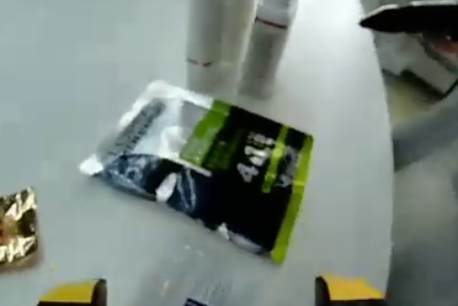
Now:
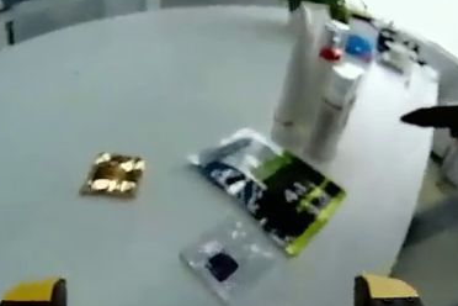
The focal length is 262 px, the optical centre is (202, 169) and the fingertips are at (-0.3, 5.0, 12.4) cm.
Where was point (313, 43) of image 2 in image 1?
out of view
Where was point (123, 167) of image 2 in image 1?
[11, 215]
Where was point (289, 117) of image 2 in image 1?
[209, 52]
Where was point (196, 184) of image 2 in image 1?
[110, 203]
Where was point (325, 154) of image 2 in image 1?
[270, 89]
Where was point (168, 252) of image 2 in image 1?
out of view
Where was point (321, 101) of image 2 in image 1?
[251, 20]
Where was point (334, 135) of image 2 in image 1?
[278, 62]
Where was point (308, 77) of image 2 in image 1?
out of view
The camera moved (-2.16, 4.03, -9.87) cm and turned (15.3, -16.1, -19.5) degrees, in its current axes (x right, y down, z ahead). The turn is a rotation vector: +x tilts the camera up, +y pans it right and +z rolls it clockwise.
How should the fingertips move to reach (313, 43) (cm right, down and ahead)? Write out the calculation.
Same point in image 1: out of view, so can't triangulate
Estimated depth ≈ 24.8 cm
Right of the camera ≈ 12.3 cm
Down from the camera ≈ -13.9 cm
Offset = (right, down, depth) - fingertips = (12.3, -13.9, 24.8) - (-0.3, 5.0, 12.4) = (12.6, -18.9, 12.4) cm
If I closed now, would that point be between the fingertips? no
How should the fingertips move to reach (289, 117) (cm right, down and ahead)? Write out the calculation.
Same point in image 1: (209, 52)
Lens distortion: small
With the camera's turn undone = (209, 52) rotated by (-15.3, 16.1, 19.5) degrees = (308, 144)
Parallax in y = 144 - 117 = 27 px
Pixels from centre = 144 - 169 = -25 px
Depth = (focal length * move down - pixels from centre * move ahead) / parallax = (262 * 4.03 - (-25) * (-9.87)) / 27 = (1055.86 - 246.75) / 27 = 809.11 / 27 = 30.0 cm
Right of the camera ≈ 10.6 cm
Down from the camera ≈ -6.2 cm
Offset = (right, down, depth) - fingertips = (10.6, -6.2, 30.0) - (-0.3, 5.0, 12.4) = (10.9, -11.2, 17.6) cm
If I closed now, would that point be between the fingertips? no
